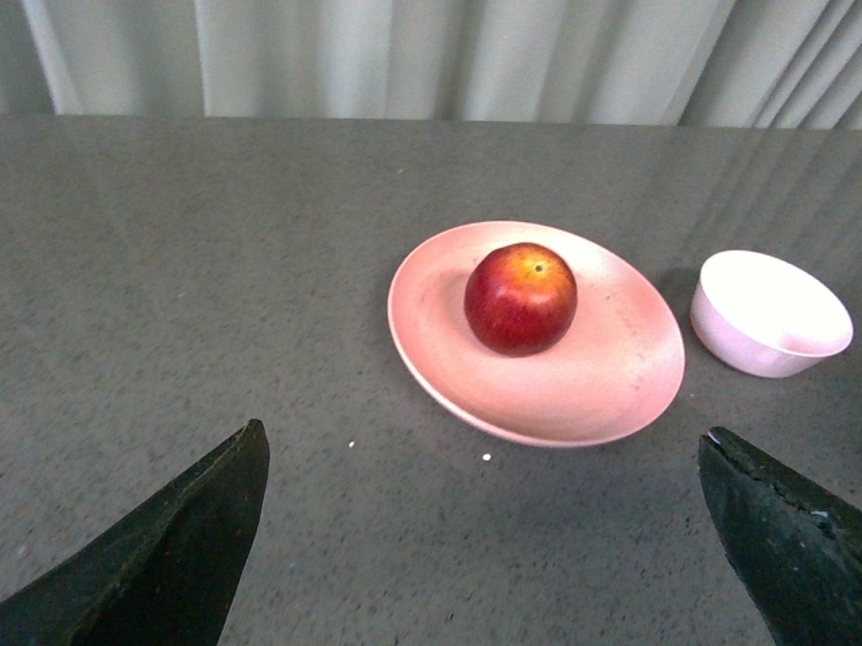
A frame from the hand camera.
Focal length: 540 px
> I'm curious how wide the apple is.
About 3 inches
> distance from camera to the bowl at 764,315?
About 18 inches
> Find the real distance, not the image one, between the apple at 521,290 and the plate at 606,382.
About 4 inches
